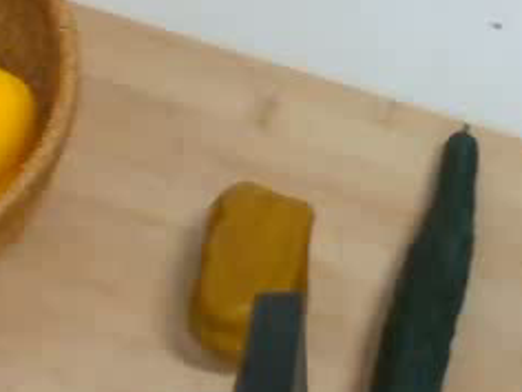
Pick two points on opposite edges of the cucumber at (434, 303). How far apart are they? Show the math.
True span ~ 3.3 cm
Opposite edges: (394, 296), (461, 309)
Span in pixels = sqrt((461 - 394)**2 + (309 - 296)**2) = 68 px
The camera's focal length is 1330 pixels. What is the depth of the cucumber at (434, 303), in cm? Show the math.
Depth = focal length * true span / span in pixels = 1330 * 3.3 / 68 = 64.5 cm
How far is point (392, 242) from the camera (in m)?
0.679
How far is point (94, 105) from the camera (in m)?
0.704
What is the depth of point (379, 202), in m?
0.691
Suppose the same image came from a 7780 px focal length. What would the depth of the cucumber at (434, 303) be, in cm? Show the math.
Depth = focal length * true span / span in pixels = 7780 * 3.3 / 68 = 377.6 cm
